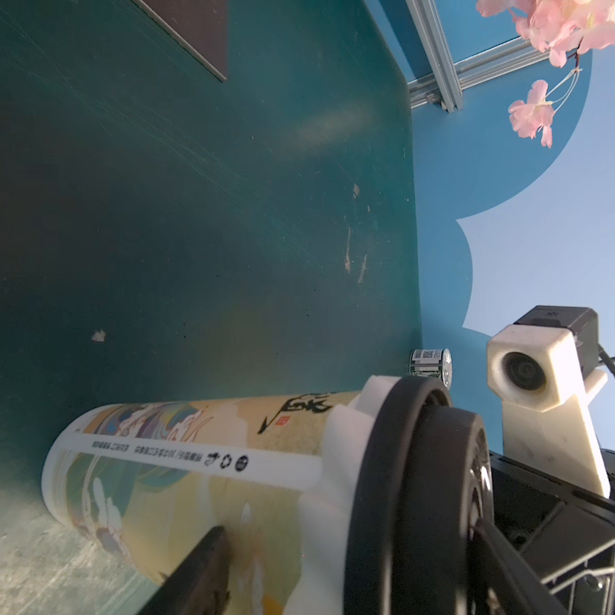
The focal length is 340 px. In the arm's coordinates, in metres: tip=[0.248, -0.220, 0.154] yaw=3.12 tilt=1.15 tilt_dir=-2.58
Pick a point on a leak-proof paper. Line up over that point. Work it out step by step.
Leak-proof paper: at (342, 431)
Where the gripper would land: (81, 443)
Offset right in the image ≈ -0.011 m (measured in the arm's xy plane; from this camera angle, the point appears right of the landing spot)
Offset up in the image ≈ 0.024 m
Image right, in the arm's axes = (cos(yaw), sin(yaw)) = (cos(3.12), sin(3.12)) = (-1.000, 0.022)
Image up, in the arm's axes = (-sin(yaw), cos(yaw)) = (-0.022, -1.000)
Move = offset right · image right + offset up · image up = -0.011 · (-1.000, 0.022) + 0.024 · (-0.022, -1.000) = (0.010, -0.024) m
Goal = tip + move = (0.248, -0.220) + (0.010, -0.024) = (0.258, -0.244) m
Distance to move = √(0.010² + (-0.024)²) = 0.026 m
Lined up to begin with (within 0.02 m)? 0.026 ≥ 0.02, so no
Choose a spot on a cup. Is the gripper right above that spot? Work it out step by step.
Cup: at (181, 480)
Where the gripper would land: (81, 443)
Offset right in the image ≈ -0.017 m (measured in the arm's xy plane; from this camera angle, the point appears right of the landing spot)
Offset up in the image ≈ 0.007 m (measured in the arm's xy plane; from this camera angle, the point appears below the landing spot)
Image right, in the arm's axes = (cos(yaw), sin(yaw)) = (cos(3.12), sin(3.12)) = (-1.000, 0.022)
Image up, in the arm's axes = (-sin(yaw), cos(yaw)) = (-0.022, -1.000)
Move = offset right · image right + offset up · image up = -0.017 · (-1.000, 0.022) + 0.007 · (-0.022, -1.000) = (0.017, -0.007) m
Goal = tip + move = (0.248, -0.220) + (0.017, -0.007) = (0.265, -0.227) m
Distance to move = √(0.017² + (-0.007)²) = 0.018 m
Lined up (within 0.02 m)? 0.018 < 0.02, so yes
